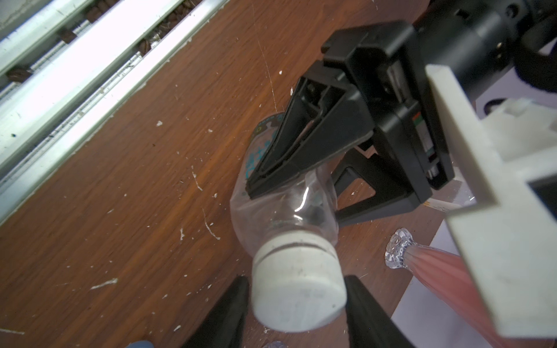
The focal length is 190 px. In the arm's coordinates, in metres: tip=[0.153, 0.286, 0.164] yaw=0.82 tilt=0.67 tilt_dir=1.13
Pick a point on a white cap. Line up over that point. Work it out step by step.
White cap: pixel (298, 288)
Going straight down, the gripper lands at: (289, 286)
Gap right in the image ~ -0.006 m (measured parallel to the ground, though from here the point appears right of the landing spot)
Gap up in the image ~ 0.014 m
Image right, in the arm's axes = (cos(yaw), sin(yaw)) = (cos(0.82), sin(0.82)) = (0.682, 0.731)
Image up, in the arm's axes = (-sin(yaw), cos(yaw)) = (-0.731, 0.682)
Move = gap right * image right + gap up * image up = -0.006 * (0.682, 0.731) + 0.014 * (-0.731, 0.682) = (-0.014, 0.005) m
Goal = tip + move = (0.153, 0.286) + (-0.014, 0.005) = (0.139, 0.291) m
Length of the move = sqrt((-0.014)**2 + 0.005**2) = 0.015 m
Lined up before moving (within 0.02 m)? 0.015 < 0.02, so yes
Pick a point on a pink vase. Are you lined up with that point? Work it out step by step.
Pink vase: pixel (438, 267)
Going straight down, the gripper lands at: (289, 286)
Gap right in the image ~ 0.356 m
Gap up in the image ~ -0.174 m (measured parallel to the ground, though from here the point appears above the landing spot)
Image right, in the arm's axes = (cos(yaw), sin(yaw)) = (cos(0.82), sin(0.82)) = (0.682, 0.731)
Image up, in the arm's axes = (-sin(yaw), cos(yaw)) = (-0.731, 0.682)
Move = gap right * image right + gap up * image up = 0.356 * (0.682, 0.731) + (-0.174) * (-0.731, 0.682) = (0.370, 0.142) m
Goal = tip + move = (0.153, 0.286) + (0.370, 0.142) = (0.523, 0.428) m
Length of the move = sqrt(0.370**2 + 0.142**2) = 0.396 m
Lined up (within 0.02 m)? 0.396 >= 0.02, so no
